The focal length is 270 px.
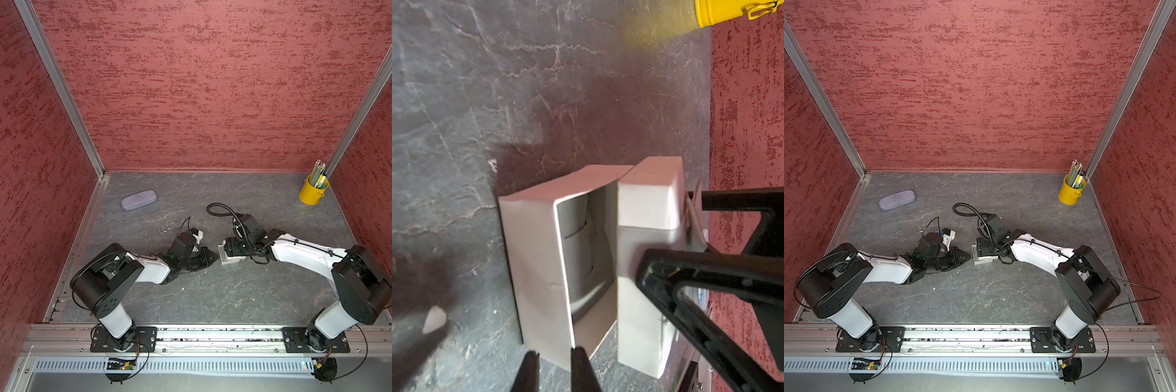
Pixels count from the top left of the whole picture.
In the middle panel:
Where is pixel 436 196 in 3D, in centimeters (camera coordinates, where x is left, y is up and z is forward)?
(5.3, 0.0, 9.1)

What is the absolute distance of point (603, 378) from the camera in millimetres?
201

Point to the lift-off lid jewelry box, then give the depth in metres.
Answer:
(540, 269), 0.109 metres

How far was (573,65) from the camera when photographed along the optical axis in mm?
167

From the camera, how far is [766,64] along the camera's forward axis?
58.6 centimetres

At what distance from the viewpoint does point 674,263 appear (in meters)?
0.097

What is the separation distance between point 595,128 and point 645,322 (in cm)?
12.1

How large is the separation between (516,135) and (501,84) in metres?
0.021

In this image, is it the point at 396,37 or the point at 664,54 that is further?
the point at 664,54

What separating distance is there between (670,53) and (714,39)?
0.363 meters

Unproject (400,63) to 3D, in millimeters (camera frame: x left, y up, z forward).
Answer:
(59, 39, 81)

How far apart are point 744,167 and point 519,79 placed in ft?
1.963

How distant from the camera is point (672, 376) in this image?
376 millimetres

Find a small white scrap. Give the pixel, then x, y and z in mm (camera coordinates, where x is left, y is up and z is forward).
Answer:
[433,319], at (55, -41, 89)

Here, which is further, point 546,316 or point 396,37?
point 546,316

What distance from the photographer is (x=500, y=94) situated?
117 mm

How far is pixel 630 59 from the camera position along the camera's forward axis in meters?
0.240

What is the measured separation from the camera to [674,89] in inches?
14.29

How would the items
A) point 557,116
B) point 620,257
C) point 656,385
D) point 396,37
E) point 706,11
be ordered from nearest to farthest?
point 396,37 < point 620,257 < point 557,116 < point 656,385 < point 706,11
